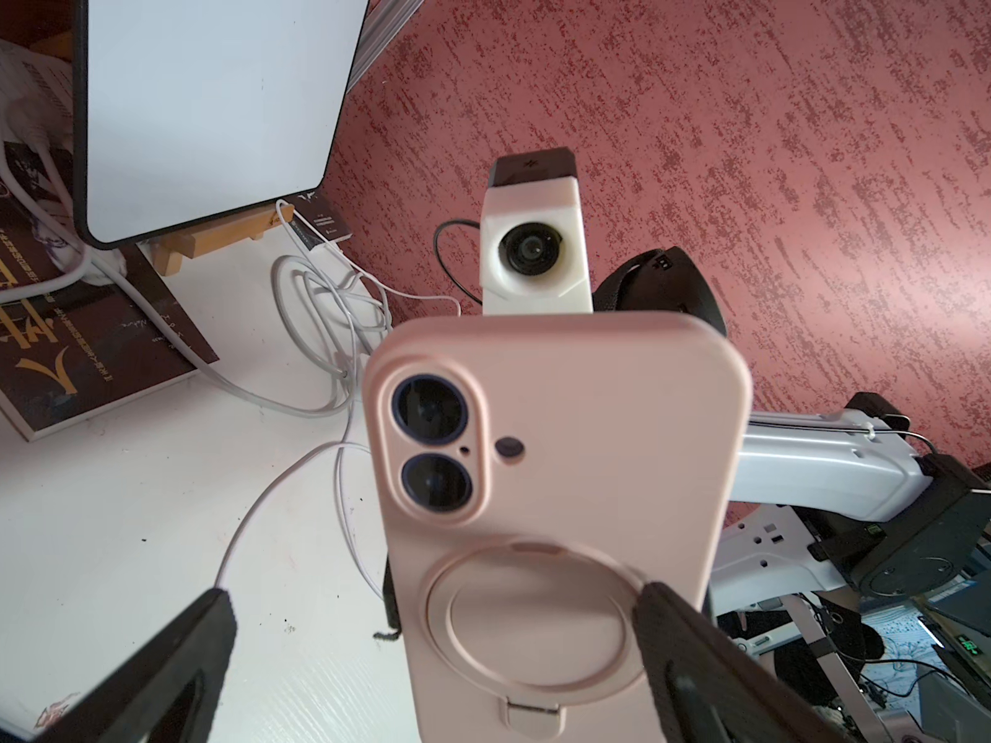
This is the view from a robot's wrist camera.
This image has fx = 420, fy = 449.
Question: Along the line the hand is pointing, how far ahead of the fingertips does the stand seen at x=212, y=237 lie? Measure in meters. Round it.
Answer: 0.33

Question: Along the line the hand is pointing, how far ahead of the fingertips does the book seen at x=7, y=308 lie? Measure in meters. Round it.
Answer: 0.19

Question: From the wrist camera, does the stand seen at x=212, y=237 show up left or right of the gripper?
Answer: left

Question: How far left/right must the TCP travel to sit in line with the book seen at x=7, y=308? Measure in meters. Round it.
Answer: left: 0.27

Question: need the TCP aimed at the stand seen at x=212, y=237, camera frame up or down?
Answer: up

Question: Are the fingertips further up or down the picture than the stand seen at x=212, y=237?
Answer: down

